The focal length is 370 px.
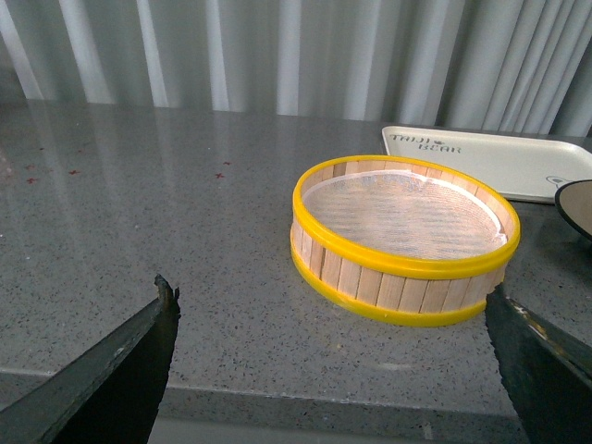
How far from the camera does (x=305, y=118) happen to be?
0.806 meters

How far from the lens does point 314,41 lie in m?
0.736

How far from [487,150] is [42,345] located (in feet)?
2.427

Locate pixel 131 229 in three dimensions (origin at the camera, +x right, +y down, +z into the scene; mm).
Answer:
(-183, 2, 411)

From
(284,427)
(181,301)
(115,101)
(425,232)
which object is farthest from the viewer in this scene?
(115,101)

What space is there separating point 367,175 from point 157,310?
40.0cm

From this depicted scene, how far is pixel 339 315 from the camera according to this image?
0.316 meters

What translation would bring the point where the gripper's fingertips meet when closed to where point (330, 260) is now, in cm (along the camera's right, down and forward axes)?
(2.1, 0.6, 21.2)

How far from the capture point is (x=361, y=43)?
2.390 ft

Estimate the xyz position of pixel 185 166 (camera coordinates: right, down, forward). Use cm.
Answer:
(-16.9, -9.5, 56.5)

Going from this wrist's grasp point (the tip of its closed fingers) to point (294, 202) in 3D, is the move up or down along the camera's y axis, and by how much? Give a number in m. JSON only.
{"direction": "up", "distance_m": 0.046}

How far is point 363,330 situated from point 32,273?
1.013 ft

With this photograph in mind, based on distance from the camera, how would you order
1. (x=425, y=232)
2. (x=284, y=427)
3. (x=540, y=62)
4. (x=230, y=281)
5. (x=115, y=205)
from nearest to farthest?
(x=284, y=427)
(x=230, y=281)
(x=425, y=232)
(x=115, y=205)
(x=540, y=62)

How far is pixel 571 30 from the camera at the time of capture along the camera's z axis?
2.238 ft

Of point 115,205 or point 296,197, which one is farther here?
point 115,205

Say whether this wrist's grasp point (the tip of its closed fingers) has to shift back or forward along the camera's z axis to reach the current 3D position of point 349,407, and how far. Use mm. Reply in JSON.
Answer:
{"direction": "forward", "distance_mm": 149}

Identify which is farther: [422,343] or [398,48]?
[398,48]

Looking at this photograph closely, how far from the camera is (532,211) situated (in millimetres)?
497

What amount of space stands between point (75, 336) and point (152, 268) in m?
0.090

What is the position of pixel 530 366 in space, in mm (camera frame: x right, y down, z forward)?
(53, 31, 83)

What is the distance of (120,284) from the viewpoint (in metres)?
0.336

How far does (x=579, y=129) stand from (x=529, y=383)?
3.074ft

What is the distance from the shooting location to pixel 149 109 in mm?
810

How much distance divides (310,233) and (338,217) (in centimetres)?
8.3

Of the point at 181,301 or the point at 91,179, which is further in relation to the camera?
the point at 91,179

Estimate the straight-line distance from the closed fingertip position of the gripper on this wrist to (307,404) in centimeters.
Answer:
18.1

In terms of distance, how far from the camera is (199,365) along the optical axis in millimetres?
268
